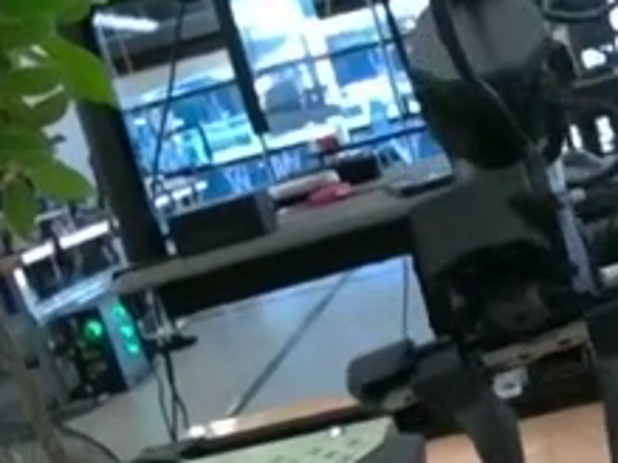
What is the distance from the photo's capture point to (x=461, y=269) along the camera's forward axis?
0.381 metres

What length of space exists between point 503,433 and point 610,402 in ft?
0.163

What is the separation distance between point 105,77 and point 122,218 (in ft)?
2.249

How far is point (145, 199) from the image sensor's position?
3.892 ft

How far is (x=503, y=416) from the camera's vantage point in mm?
392

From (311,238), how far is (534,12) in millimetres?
680

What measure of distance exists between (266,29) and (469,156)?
0.756 meters

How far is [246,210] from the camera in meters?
1.166

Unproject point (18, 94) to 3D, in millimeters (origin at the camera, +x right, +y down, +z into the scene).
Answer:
(-129, -62, 462)

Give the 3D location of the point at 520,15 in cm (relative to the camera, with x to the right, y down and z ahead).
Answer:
(9.4, -9.5, 40.1)

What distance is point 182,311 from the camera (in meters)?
1.136

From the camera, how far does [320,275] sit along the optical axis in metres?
1.075

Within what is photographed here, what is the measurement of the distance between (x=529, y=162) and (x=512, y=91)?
0.032 metres

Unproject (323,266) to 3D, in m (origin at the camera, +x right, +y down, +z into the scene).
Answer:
(0.020, 0.041, 1.073)

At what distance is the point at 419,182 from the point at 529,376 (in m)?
0.401

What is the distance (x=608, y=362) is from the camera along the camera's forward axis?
0.366 metres

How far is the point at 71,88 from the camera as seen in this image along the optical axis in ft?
1.619

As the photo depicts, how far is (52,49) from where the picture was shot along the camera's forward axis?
18.62 inches
